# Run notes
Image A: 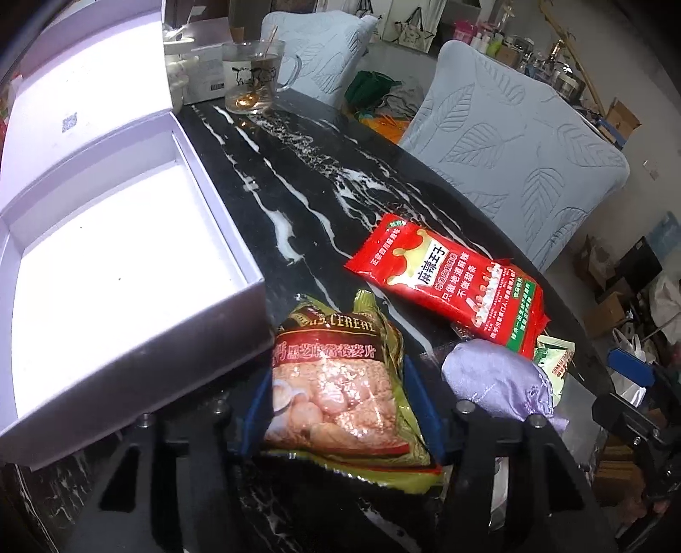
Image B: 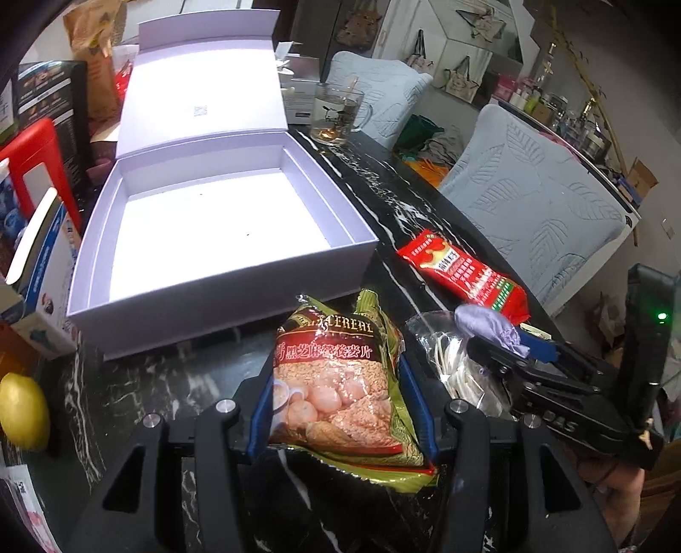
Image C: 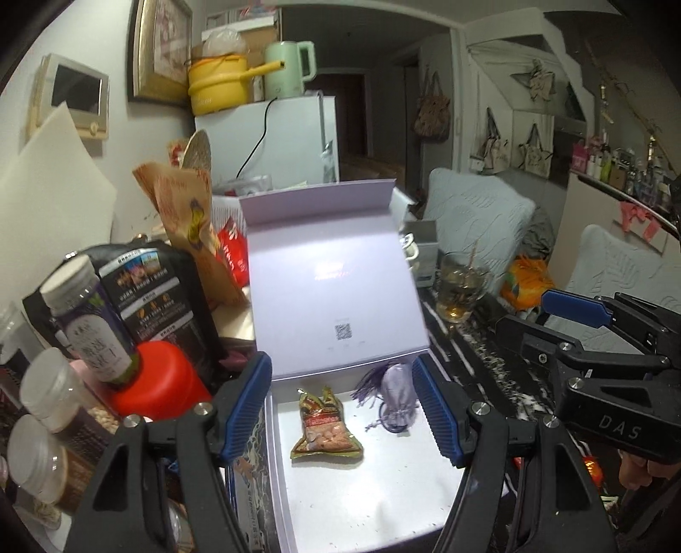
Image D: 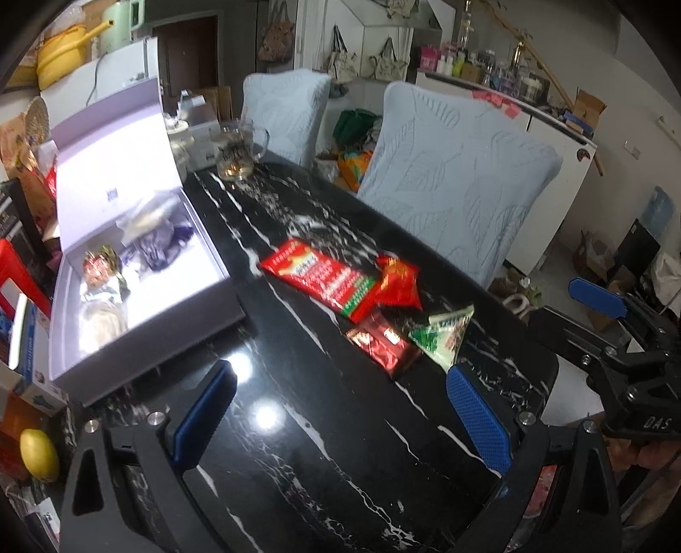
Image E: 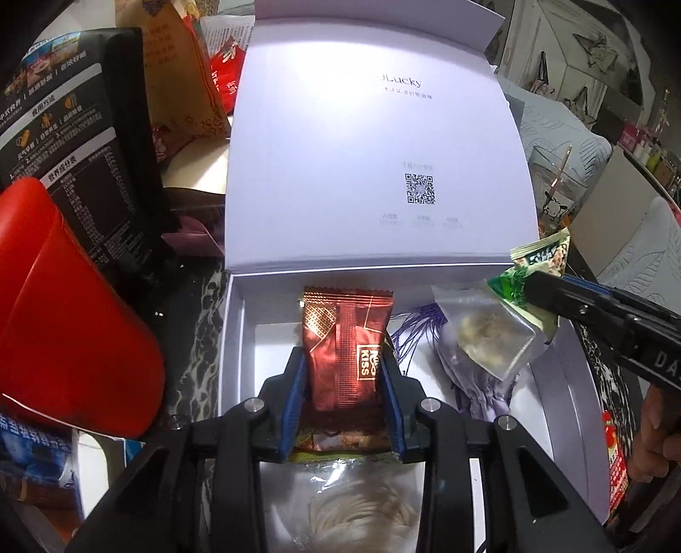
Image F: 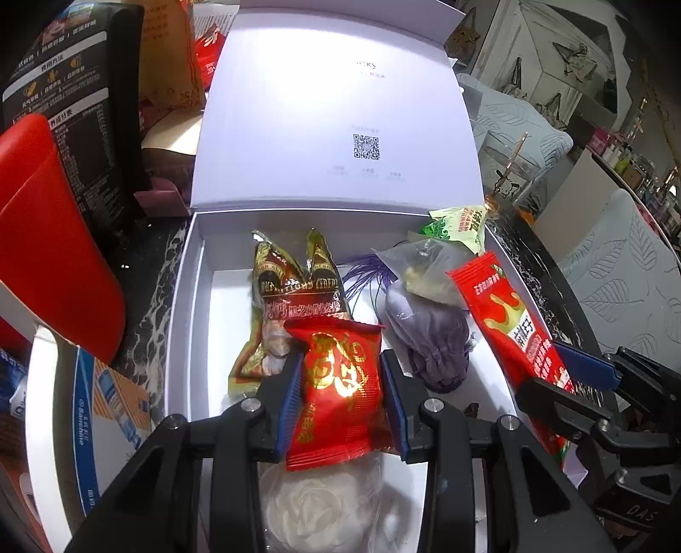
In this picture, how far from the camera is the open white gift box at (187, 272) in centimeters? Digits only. 11.8
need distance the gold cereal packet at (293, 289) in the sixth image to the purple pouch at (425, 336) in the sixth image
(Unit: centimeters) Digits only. 8.1
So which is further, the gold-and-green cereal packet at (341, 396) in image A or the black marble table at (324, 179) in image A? black marble table
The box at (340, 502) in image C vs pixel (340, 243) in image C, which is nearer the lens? box at (340, 502) in image C
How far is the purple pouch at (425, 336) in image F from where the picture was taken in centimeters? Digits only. 14.8
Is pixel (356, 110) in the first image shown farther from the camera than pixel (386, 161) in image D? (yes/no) yes
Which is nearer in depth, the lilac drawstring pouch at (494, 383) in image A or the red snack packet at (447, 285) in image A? lilac drawstring pouch
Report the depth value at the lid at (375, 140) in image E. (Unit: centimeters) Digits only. 13.7
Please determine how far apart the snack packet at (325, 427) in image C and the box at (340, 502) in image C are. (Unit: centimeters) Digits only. 9.4
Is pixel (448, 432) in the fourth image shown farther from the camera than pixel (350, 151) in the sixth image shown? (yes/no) yes
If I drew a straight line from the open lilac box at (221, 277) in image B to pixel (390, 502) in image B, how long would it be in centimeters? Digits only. 17.5
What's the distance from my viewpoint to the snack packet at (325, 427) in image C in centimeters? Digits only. 26.0
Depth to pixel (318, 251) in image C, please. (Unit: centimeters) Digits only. 35.9
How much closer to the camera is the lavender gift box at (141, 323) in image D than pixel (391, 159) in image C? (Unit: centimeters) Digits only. 290.5
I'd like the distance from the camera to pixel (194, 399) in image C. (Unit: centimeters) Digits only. 21.3
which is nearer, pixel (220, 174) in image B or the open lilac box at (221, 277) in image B open lilac box at (221, 277) in image B
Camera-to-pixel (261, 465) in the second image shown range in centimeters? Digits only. 12.6
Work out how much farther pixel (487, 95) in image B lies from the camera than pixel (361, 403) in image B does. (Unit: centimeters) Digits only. 160.8
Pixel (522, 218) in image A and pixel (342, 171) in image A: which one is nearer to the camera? pixel (342, 171) in image A
